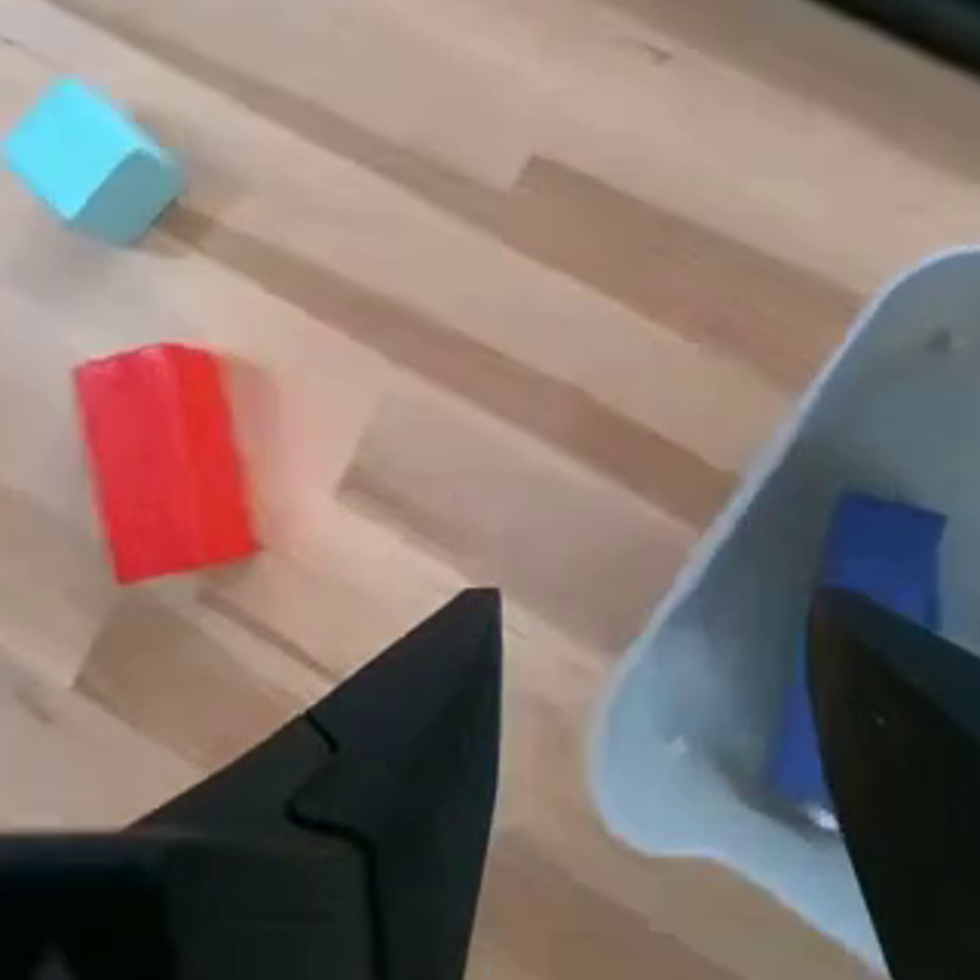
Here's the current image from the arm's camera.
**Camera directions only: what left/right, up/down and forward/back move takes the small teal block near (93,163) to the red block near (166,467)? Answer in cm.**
right by 2.2; down by 8.2; back by 0.4

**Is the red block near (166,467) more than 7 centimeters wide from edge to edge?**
No

